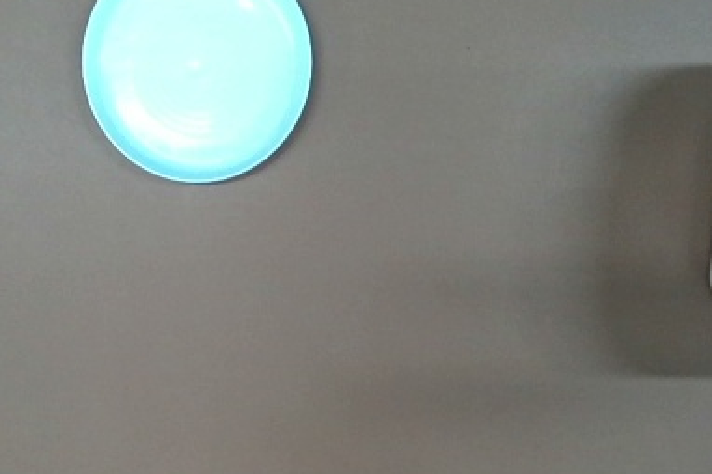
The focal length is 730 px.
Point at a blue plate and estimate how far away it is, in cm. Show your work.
Position in the image: (198, 41)
Edge pixels: (82, 61), (312, 61)
Size in the image = 312 - 82 = 230 px
Actual size ≈ 18.5 cm
Distance from the camera = focal length · actual size / size in the image = 730 · 18.5 / 230 = 58.7 cm
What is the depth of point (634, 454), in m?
0.642
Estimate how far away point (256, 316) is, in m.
0.633
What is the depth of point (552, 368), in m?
0.630
